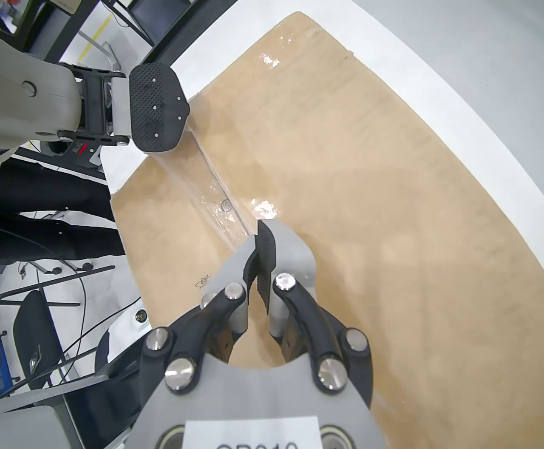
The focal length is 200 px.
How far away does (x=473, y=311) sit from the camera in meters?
0.090

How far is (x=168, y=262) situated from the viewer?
6.43 inches

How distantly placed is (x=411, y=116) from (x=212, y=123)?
13.1 centimetres

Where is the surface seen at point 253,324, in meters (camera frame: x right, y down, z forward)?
(-0.008, 0.066, 0.132)

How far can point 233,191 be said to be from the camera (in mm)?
143

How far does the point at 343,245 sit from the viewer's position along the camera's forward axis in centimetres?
11.3

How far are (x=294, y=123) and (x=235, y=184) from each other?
5.6 cm

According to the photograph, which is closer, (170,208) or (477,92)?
(477,92)

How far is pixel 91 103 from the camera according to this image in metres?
0.130

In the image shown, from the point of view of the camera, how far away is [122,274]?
1100mm

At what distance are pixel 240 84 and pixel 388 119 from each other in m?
0.105

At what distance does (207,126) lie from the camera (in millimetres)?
155

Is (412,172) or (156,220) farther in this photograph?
(156,220)

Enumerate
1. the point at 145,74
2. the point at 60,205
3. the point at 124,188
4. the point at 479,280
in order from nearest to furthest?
the point at 479,280, the point at 145,74, the point at 124,188, the point at 60,205

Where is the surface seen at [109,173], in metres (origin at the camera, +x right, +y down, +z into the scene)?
(-0.370, -0.115, 0.475)

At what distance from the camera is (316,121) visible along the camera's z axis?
12.6 cm

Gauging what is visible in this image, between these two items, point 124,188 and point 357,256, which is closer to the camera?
point 357,256

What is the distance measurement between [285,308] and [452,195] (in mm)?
103

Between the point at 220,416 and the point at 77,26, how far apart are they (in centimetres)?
64.5

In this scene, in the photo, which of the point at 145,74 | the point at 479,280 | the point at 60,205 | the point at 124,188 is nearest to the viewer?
the point at 479,280

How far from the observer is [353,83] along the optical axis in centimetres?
12.3

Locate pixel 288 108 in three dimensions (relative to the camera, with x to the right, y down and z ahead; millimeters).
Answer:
(15, -75, 133)

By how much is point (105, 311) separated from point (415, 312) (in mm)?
1463
